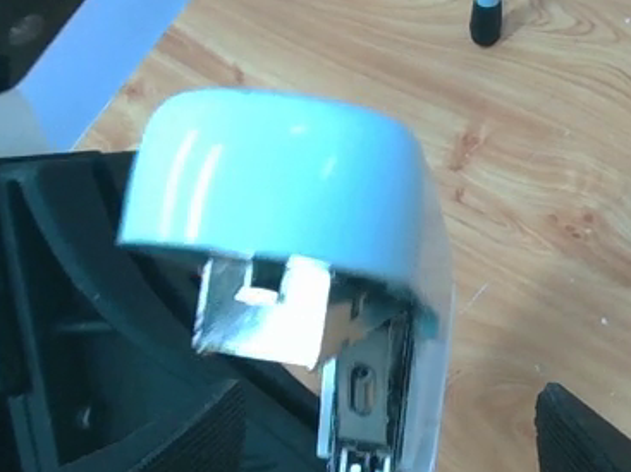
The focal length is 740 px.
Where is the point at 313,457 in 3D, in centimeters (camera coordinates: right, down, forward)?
(0.0, 5.4, 17.8)

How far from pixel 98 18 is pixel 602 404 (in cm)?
53.8

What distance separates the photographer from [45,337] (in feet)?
0.57

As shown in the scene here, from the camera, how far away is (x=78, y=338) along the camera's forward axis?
182mm

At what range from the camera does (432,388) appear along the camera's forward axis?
0.561 ft

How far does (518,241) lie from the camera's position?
389 mm

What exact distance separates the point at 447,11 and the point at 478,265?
0.622 ft

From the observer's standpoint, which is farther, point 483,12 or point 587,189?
point 483,12

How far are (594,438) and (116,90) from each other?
66.0cm

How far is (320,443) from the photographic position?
0.17 meters

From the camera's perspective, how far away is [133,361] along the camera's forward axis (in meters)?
0.18

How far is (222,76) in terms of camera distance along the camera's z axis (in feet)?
1.92

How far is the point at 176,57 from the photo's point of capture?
62.6cm

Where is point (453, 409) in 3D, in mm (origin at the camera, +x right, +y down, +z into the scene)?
(70, 88, 366)

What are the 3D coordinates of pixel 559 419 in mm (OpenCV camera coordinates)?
(42, 31, 120)

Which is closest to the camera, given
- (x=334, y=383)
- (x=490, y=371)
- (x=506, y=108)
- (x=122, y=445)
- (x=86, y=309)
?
(x=122, y=445)

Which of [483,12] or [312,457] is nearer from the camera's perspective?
[312,457]

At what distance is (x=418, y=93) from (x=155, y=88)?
24.3 centimetres

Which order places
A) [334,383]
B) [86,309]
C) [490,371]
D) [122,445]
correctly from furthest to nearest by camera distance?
[490,371] > [86,309] > [334,383] > [122,445]

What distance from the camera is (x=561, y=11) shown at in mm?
443

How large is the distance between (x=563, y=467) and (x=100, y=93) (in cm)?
65.1

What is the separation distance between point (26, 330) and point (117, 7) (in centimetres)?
56.0

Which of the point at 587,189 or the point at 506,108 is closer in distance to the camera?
the point at 587,189
